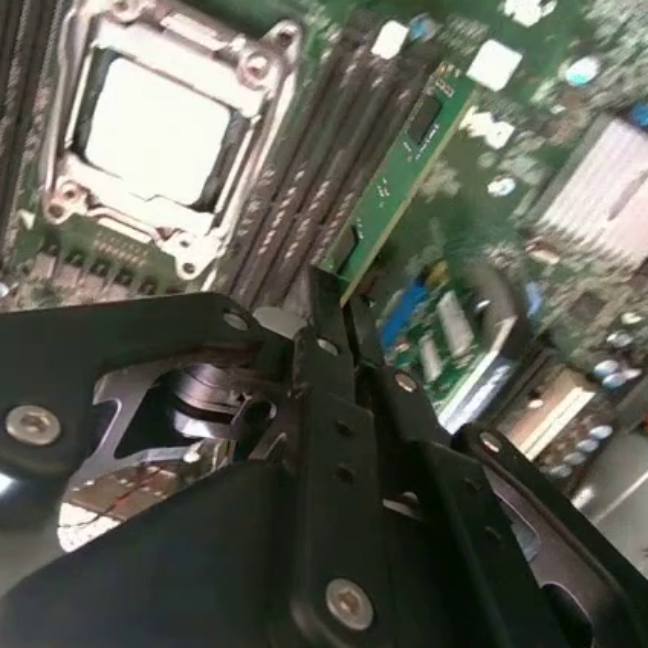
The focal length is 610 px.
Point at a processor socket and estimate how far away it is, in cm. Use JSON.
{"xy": [171, 100], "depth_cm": 20.5}
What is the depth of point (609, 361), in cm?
25.2
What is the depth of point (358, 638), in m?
0.061
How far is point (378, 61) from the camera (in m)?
0.200
